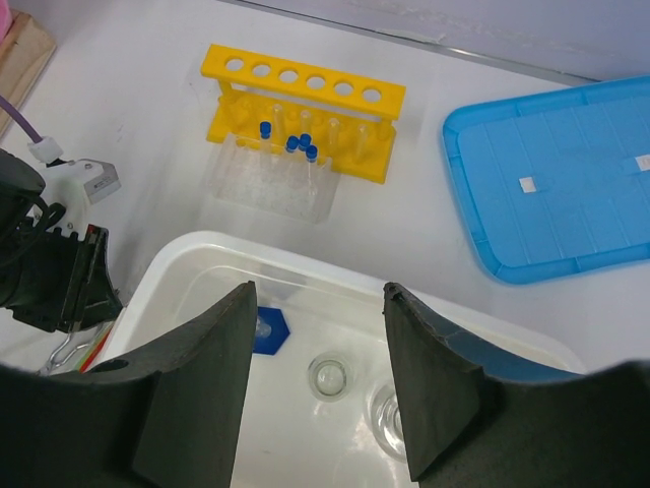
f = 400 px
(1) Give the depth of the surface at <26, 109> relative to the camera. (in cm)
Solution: 53.1
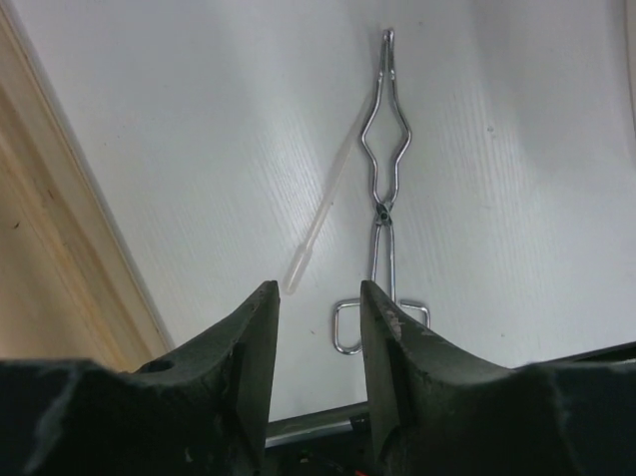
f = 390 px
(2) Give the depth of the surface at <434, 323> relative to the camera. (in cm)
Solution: 30.6
